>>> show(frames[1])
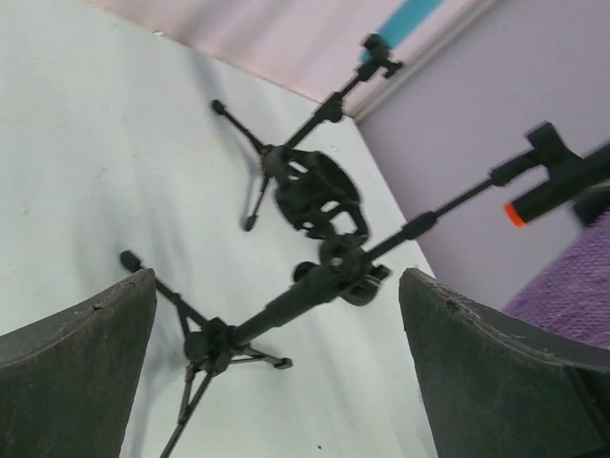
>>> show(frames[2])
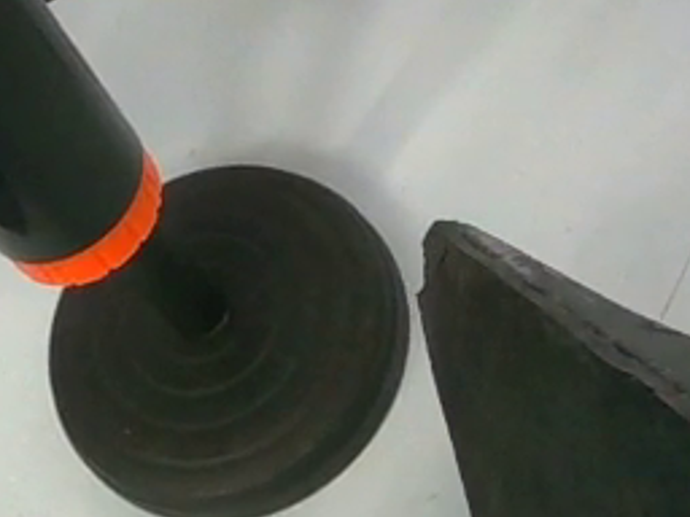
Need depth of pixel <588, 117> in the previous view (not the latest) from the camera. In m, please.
0.717
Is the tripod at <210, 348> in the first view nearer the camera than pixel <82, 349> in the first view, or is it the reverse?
pixel <82, 349> in the first view
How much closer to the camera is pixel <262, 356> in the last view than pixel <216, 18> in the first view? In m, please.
0.302
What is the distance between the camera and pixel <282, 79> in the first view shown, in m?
0.815
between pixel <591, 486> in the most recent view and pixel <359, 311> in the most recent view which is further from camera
pixel <359, 311> in the most recent view
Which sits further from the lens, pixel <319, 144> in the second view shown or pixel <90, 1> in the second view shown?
pixel <90, 1> in the second view shown
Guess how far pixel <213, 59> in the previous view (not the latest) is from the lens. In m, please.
0.659
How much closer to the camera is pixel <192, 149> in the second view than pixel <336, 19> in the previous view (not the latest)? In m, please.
0.343
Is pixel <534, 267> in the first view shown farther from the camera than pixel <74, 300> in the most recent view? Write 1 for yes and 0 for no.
1
